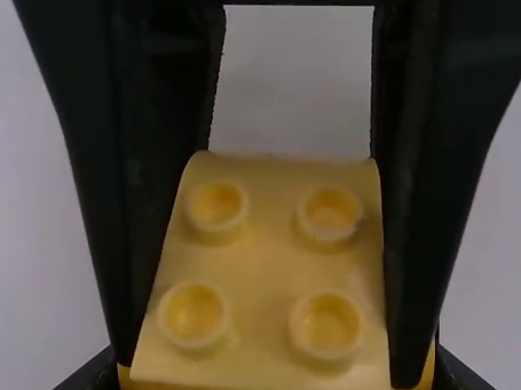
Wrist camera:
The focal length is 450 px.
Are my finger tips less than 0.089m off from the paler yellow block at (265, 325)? Yes
